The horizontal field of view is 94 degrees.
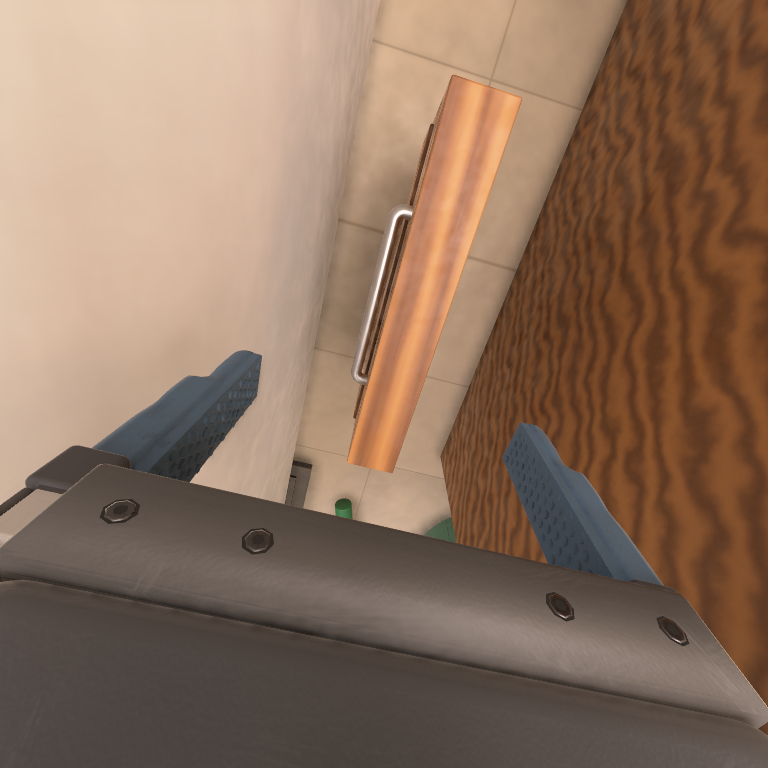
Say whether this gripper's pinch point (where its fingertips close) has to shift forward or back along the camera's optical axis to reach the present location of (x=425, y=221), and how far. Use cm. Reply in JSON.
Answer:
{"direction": "forward", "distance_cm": 22.8}

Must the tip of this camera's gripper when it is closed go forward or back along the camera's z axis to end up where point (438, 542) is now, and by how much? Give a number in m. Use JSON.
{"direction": "back", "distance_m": 0.088}

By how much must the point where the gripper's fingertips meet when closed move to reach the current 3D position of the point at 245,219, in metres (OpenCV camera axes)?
(-0.119, -0.149, 0.148)

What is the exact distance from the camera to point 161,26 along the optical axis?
159 millimetres

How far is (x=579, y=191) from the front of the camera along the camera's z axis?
2.169 feet

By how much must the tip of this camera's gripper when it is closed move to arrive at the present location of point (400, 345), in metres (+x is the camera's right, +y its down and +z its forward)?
(0.018, -0.058, 0.288)

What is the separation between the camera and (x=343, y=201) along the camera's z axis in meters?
0.821

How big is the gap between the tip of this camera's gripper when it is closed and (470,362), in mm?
865

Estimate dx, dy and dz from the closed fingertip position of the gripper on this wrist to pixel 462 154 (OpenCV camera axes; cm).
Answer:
(7.6, -23.8, 20.1)

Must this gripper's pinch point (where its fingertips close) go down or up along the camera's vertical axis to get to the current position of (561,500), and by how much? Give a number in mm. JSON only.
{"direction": "down", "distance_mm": 26}

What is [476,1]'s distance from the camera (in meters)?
0.671

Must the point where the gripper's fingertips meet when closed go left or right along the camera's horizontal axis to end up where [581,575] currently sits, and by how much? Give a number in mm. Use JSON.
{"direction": "right", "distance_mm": 35}

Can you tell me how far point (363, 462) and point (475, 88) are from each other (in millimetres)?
446

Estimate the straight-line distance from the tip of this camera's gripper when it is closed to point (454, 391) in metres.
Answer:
0.891

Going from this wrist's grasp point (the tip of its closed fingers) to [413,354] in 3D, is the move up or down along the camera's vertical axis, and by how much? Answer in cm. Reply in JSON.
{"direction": "up", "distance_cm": 4.7}

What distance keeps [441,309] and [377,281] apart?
96 millimetres

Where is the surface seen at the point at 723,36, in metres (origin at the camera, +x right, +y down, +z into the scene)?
(0.395, -0.405, 0.416)

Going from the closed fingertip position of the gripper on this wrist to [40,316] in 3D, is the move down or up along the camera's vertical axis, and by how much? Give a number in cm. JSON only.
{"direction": "up", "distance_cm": 3.6}

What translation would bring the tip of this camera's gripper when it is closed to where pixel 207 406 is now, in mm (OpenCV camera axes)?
(-53, -4, -49)

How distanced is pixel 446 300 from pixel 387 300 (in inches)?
4.80
